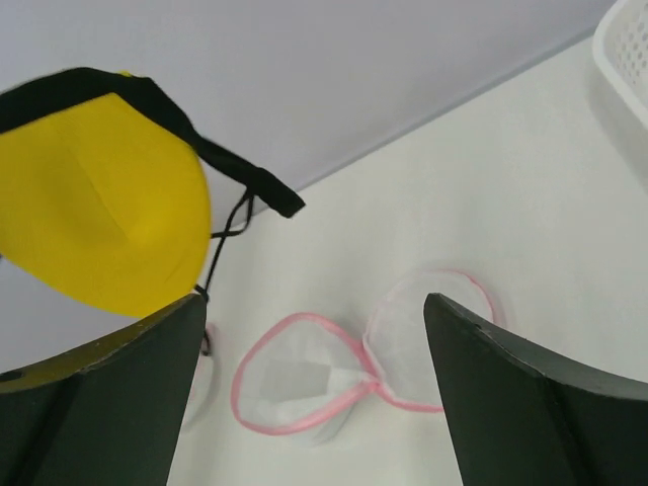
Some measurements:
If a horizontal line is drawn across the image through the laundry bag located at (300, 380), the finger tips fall above it.
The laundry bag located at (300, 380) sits 38.7 cm from the gripper's fingertips.
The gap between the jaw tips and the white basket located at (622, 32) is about 42.4 cm.
